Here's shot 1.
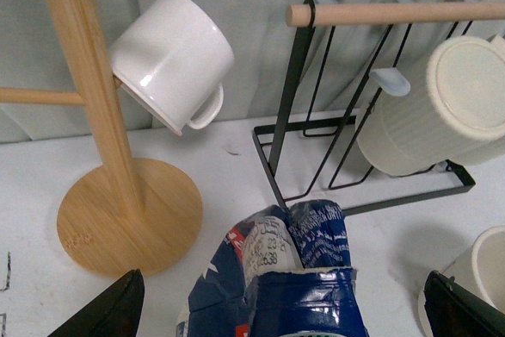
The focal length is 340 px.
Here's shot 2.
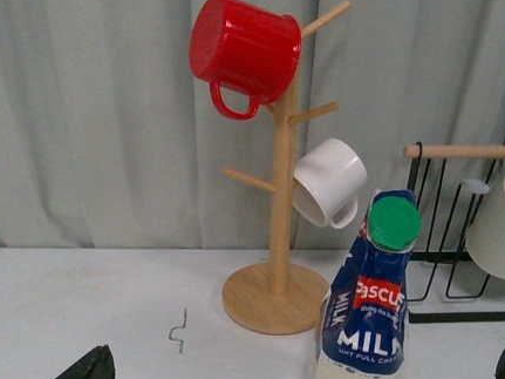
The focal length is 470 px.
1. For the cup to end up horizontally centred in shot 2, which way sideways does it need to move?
left
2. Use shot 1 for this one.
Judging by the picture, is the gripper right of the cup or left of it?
right
